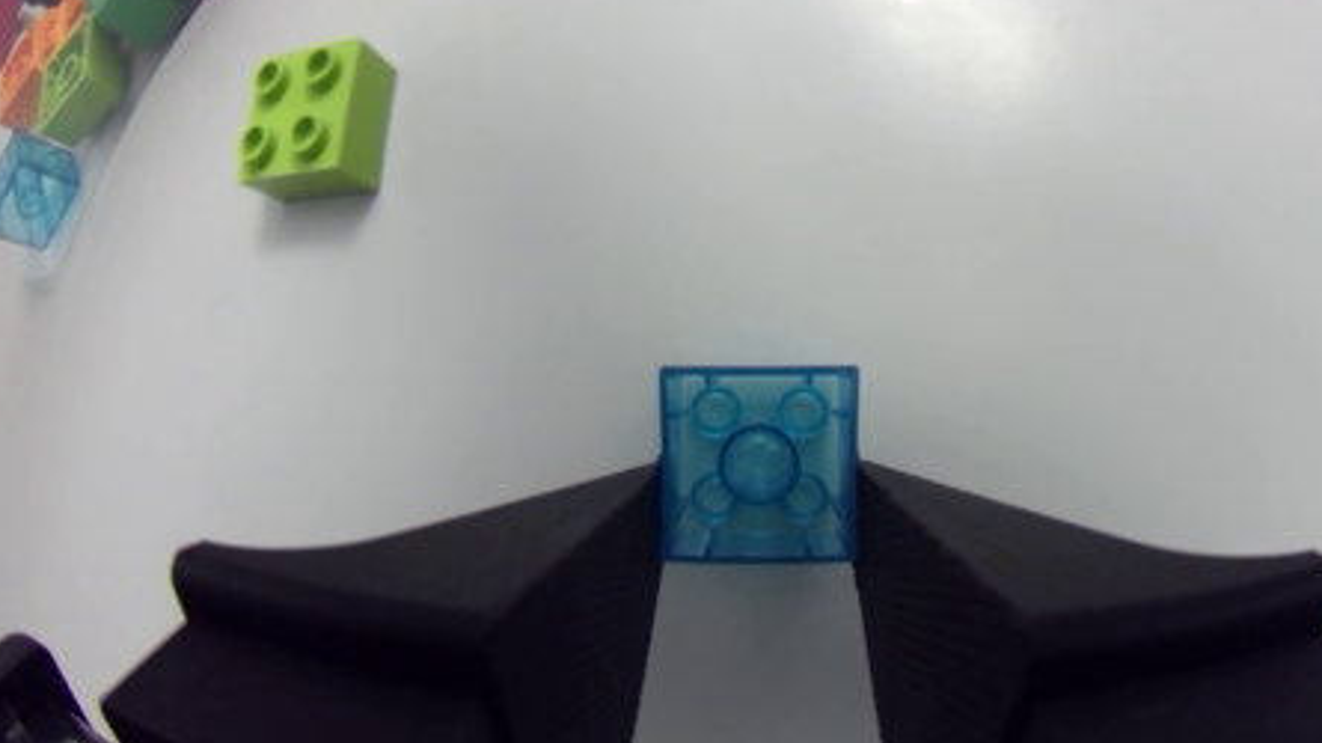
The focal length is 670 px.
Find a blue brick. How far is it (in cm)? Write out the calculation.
Pixel: (756, 423)
Endpoints: (663, 463), (854, 463)
Size in pixels = 854 - 663 = 191 px
True size ≈ 2.9 cm
Depth = focal length · true size / size in pixels = 670 · 2.9 / 191 = 10.2 cm
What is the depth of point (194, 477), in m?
0.129
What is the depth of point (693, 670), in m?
0.123
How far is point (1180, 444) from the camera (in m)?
0.127
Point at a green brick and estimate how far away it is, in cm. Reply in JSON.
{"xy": [325, 84], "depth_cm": 11.9}
